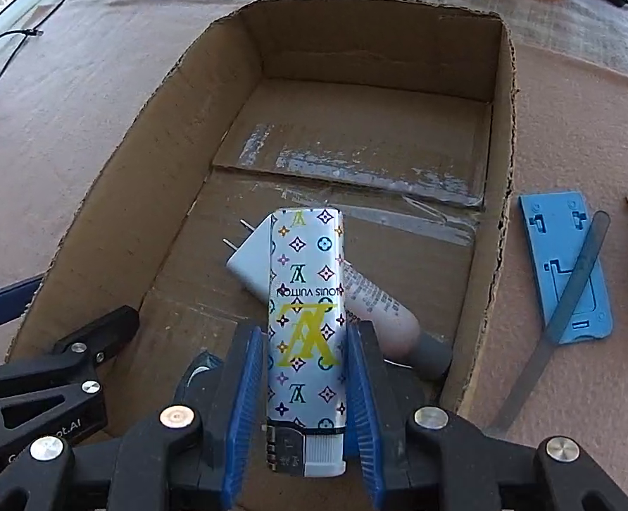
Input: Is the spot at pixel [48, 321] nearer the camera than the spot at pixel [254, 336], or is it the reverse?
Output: The spot at pixel [254, 336]
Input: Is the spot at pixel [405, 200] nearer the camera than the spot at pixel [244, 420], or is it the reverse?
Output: The spot at pixel [244, 420]
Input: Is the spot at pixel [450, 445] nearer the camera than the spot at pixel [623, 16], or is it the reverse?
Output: The spot at pixel [450, 445]
